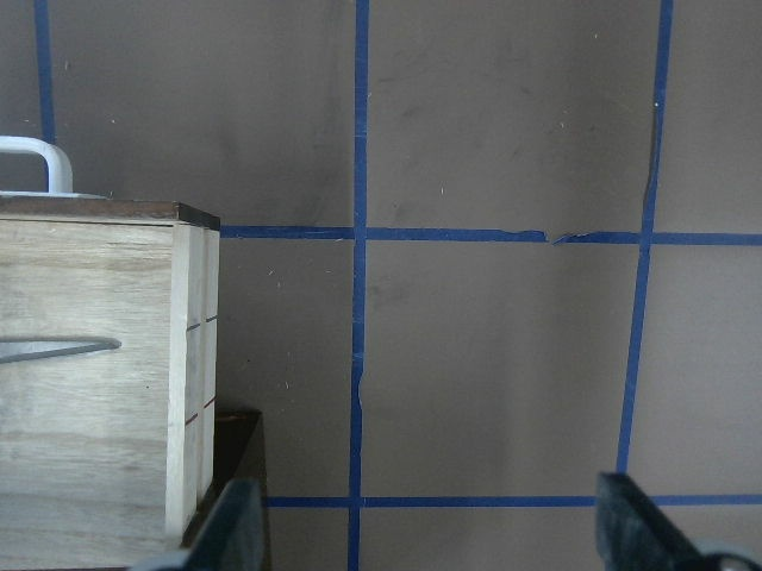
Looking down the gripper's axis, the fingertips are behind the scissors at [14, 350] by 17.7 centimeters.
Aligning the TCP with the scissors at [14, 350] requires a shift to the left.
